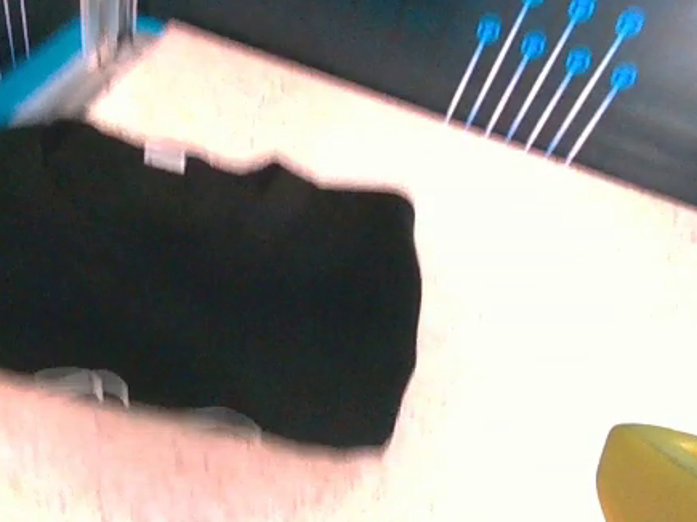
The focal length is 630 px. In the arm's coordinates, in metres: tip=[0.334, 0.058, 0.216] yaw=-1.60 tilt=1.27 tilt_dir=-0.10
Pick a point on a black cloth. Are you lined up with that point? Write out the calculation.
Black cloth: pixel (257, 292)
Spot straight below the gripper: below the picture
Error right in the picture: about 0.020 m
Error up in the picture: about 0.176 m
Picture right, in the arm's axes = (cos(yaw), sin(yaw)) = (cos(-1.60), sin(-1.60)) = (-0.029, -1.000)
Picture up, in the arm's axes = (-sin(yaw), cos(yaw)) = (1.000, -0.029)
Move = error right * picture right + error up * picture up = 0.020 * (-0.029, -1.000) + 0.176 * (1.000, -0.029) = (0.175, -0.025) m
Target = tip + move = (0.334, 0.058) + (0.175, -0.025) = (0.509, 0.033) m
Length of the move = sqrt(0.175^2 + (-0.025)^2) = 0.177 m
Lined up (within 0.02 m)? 0.177 >= 0.02, so no
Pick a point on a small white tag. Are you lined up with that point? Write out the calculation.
Small white tag: pixel (161, 156)
Spot straight below the gripper: below the picture
Error right in the picture: about -0.048 m
Error up in the picture: about 0.271 m
Picture right, in the arm's axes = (cos(yaw), sin(yaw)) = (cos(-1.60), sin(-1.60)) = (-0.029, -1.000)
Picture up, in the arm's axes = (-sin(yaw), cos(yaw)) = (1.000, -0.029)
Move = error right * picture right + error up * picture up = -0.048 * (-0.029, -1.000) + 0.271 * (1.000, -0.029) = (0.272, 0.040) m
Target = tip + move = (0.334, 0.058) + (0.272, 0.040) = (0.606, 0.098) m
Length of the move = sqrt(0.272^2 + 0.040^2) = 0.275 m
Lined up (within 0.02 m)? 0.275 >= 0.02, so no
